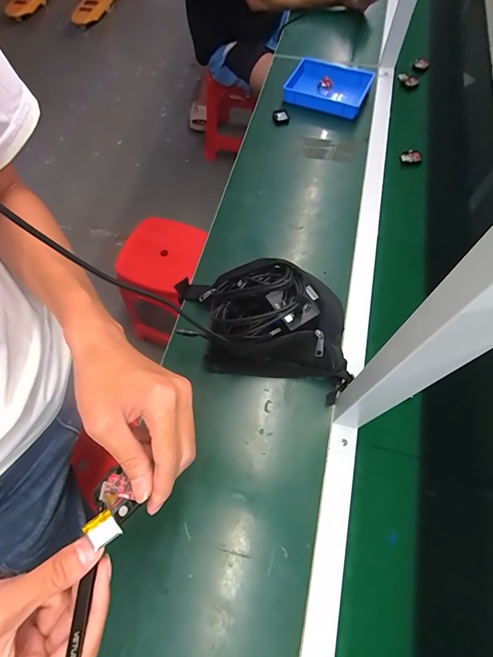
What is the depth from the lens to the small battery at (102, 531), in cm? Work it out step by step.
Edge pixels: (85, 536), (114, 518)
True size across the line of sight ≈ 2.4 cm
Apparent size = √((114 - 85)² + (536 - 518)²) = 34 px
Focal length ≈ 340 px
Depth = focal length × true size / apparent size = 340 × 2.4 / 34 = 24.0 cm
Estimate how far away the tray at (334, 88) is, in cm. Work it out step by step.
Edge pixels: (288, 78), (365, 98)
True size across the line of sight ≈ 20.7 cm
Apparent size = √((365 - 288)² + (98 - 78)²) = 80 px
Depth = focal length × true size / apparent size = 340 × 20.7 / 80 = 88.0 cm
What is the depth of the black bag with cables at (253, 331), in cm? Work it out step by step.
Edge pixels: (180, 301), (339, 301)
True size across the line of sight ≈ 25.9 cm
Apparent size = 339 - 180 = 159 px
Depth = focal length × true size / apparent size = 340 × 25.9 / 159 = 55.4 cm
